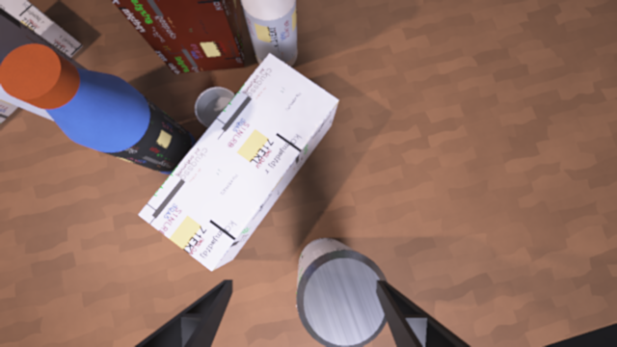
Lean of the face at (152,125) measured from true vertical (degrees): 0
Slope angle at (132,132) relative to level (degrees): 89
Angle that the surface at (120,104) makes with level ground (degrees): 69
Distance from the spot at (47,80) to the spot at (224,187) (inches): 4.8
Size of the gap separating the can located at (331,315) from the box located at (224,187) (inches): 2.0
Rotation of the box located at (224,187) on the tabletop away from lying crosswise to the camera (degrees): 54
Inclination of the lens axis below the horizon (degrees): 80
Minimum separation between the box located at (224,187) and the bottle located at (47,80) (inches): 0.8
